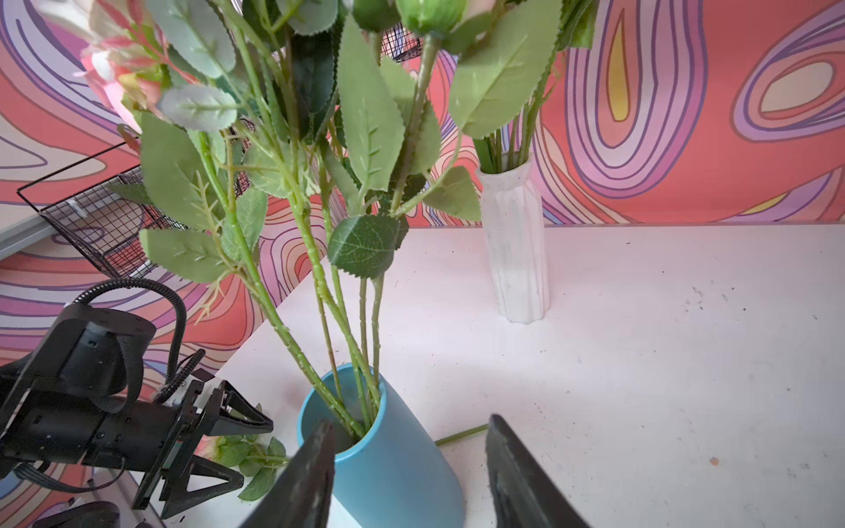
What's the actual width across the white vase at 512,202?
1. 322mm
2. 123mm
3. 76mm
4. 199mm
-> 3
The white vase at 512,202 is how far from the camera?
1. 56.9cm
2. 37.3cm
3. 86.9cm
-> 2
